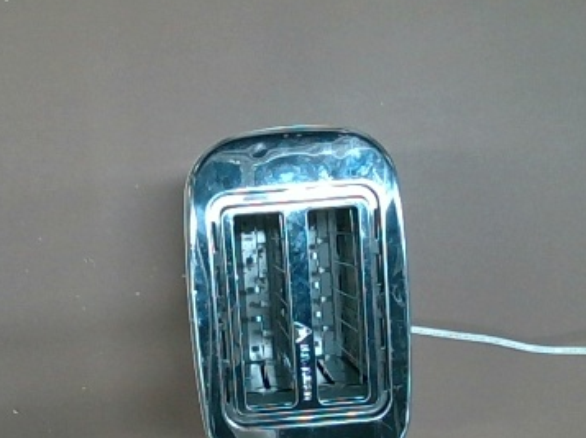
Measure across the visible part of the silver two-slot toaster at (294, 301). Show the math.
Actual size ≈ 15.3 cm
Opposite edges: (191, 309), (407, 294)
Size in pixels = √((407 − 191)² + (309 − 294)²) = 217 px
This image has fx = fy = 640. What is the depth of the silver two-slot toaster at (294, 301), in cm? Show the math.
Depth = focal length × actual size / size in pixels = 640 × 15.3 / 217 = 45.1 cm
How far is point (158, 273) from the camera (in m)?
0.623
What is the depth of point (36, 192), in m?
0.616
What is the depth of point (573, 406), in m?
0.633
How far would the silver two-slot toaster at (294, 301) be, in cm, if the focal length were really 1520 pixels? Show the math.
Depth = focal length × actual size / size in pixels = 1520 × 15.3 / 217 = 107.2 cm
